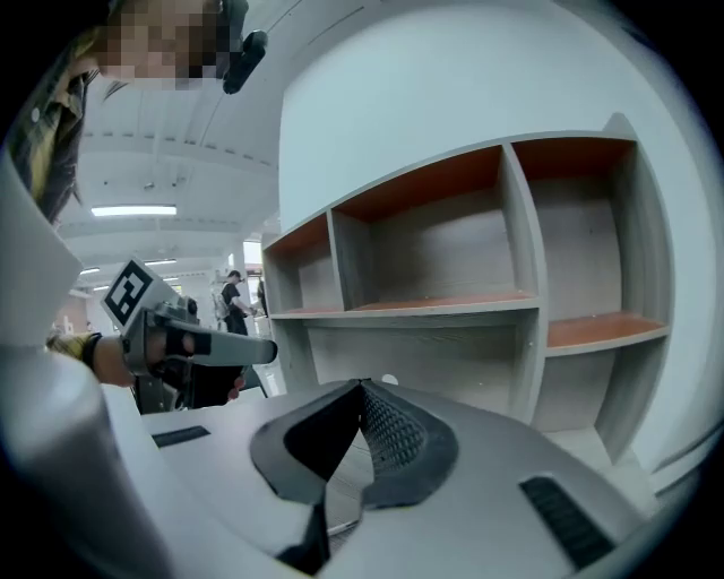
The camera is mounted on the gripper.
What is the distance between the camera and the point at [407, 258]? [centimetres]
Looks like 37.2 centimetres.

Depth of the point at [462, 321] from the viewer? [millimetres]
309 millimetres, roughly.

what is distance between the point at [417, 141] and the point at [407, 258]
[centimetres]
Looks like 28.5 centimetres.

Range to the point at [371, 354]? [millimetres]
I'd estimate 459 millimetres.

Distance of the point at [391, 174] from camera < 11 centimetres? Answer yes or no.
no

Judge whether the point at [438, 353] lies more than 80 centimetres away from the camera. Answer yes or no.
no

